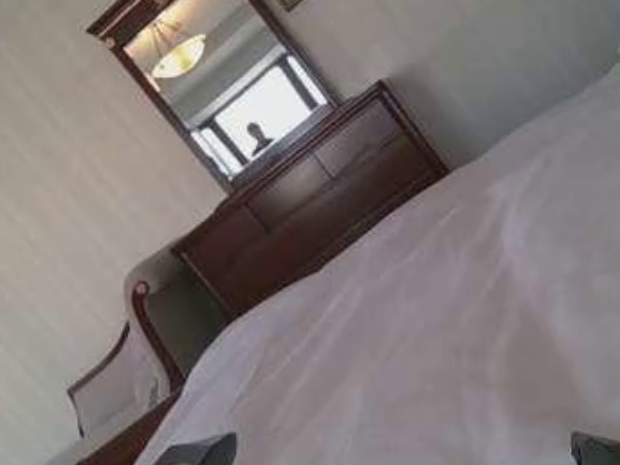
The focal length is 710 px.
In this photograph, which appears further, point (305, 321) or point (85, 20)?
point (85, 20)

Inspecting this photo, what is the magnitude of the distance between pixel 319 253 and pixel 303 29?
105.0 centimetres

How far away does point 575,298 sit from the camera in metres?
0.484

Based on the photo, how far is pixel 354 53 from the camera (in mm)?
3289

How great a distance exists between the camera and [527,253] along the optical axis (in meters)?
0.619

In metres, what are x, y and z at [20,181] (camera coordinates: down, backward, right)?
(-0.248, -3.679, -1.431)

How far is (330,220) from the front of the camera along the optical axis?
2.987 meters

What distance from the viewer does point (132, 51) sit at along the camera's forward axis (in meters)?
3.411

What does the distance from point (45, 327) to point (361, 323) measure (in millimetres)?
3375

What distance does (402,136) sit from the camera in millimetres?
2869

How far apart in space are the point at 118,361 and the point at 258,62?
5.428 feet

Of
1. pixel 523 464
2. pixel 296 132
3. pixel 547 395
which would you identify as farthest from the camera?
pixel 296 132

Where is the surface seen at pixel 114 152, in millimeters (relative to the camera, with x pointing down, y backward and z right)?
(-383, -3570, -942)

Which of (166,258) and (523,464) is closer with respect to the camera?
(523,464)

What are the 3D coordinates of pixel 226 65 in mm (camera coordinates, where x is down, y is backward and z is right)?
(-761, -3361, -377)

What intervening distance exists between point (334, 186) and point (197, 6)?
3.565 ft

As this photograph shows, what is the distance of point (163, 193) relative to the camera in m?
3.577

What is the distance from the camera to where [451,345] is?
57.1 centimetres

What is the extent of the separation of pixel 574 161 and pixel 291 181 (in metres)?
2.264

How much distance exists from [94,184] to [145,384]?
1.054 metres

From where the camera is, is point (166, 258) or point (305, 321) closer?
point (305, 321)

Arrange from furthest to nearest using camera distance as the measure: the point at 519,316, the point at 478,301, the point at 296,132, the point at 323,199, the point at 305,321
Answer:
the point at 296,132 → the point at 323,199 → the point at 305,321 → the point at 478,301 → the point at 519,316

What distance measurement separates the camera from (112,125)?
3.541 m
